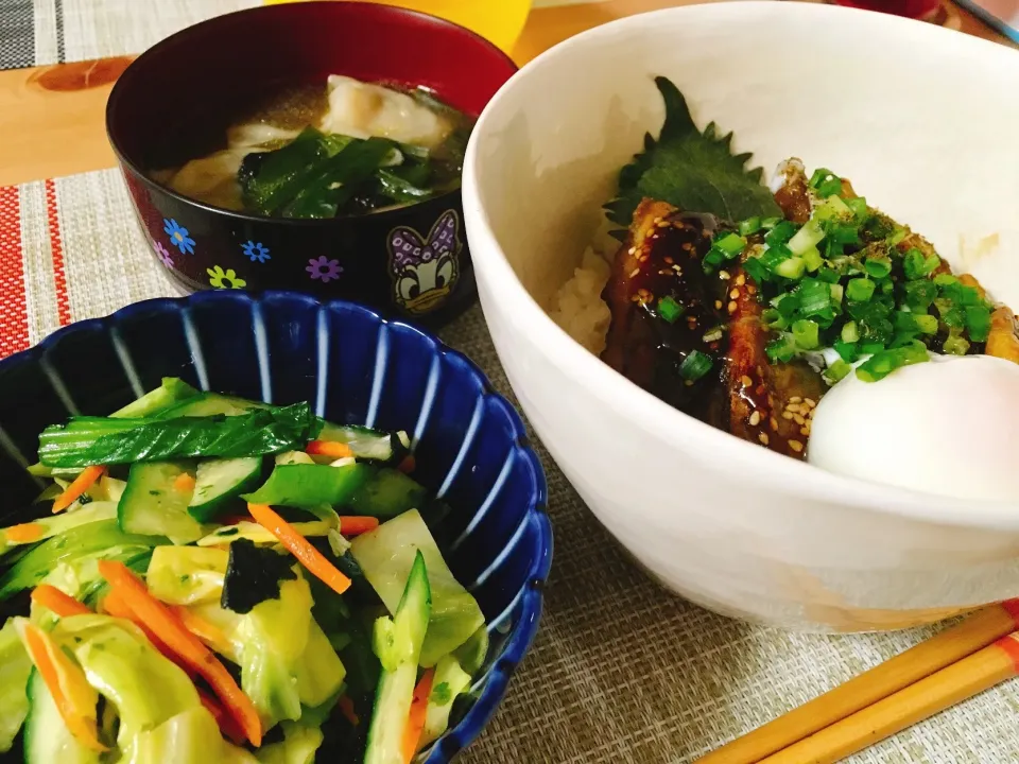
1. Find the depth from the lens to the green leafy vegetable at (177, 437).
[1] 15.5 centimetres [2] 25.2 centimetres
2
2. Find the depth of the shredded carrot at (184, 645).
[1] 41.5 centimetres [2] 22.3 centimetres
2
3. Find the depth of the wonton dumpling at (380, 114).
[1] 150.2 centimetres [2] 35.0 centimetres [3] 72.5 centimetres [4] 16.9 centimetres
2
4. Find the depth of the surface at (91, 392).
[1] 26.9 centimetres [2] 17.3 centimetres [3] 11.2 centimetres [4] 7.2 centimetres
1
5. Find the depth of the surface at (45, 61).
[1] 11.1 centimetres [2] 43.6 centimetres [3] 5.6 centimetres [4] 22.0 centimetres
2
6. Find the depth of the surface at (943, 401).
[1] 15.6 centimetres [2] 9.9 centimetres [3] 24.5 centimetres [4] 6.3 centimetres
3
